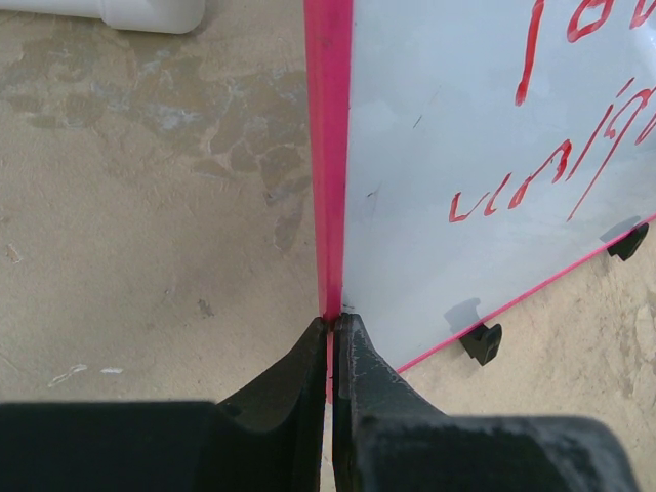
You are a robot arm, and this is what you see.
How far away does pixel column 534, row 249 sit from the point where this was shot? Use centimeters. around 20.3cm
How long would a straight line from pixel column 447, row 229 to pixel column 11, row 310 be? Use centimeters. around 20.8cm
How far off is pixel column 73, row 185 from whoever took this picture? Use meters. around 0.235m
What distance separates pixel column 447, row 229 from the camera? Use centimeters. around 13.3cm
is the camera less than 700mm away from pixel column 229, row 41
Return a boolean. true
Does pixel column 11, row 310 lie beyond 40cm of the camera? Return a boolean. false
